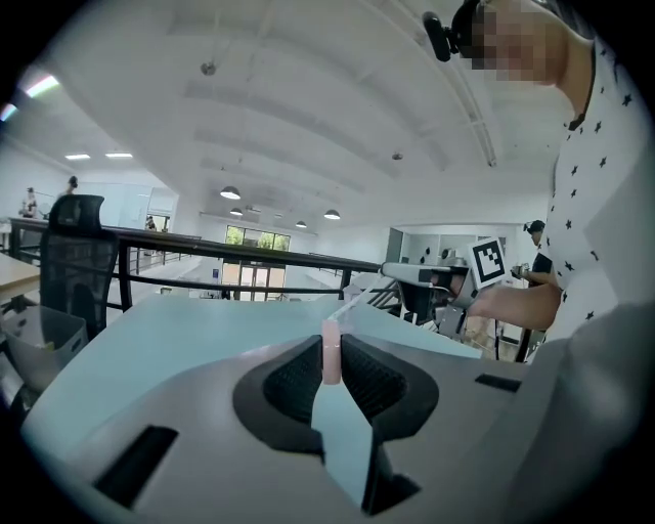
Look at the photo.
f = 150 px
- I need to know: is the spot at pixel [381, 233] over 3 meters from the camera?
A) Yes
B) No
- A
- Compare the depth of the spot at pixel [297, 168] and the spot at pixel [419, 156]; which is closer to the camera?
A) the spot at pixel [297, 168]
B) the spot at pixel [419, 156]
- B
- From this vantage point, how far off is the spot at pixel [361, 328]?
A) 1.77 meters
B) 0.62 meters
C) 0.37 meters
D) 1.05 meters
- B
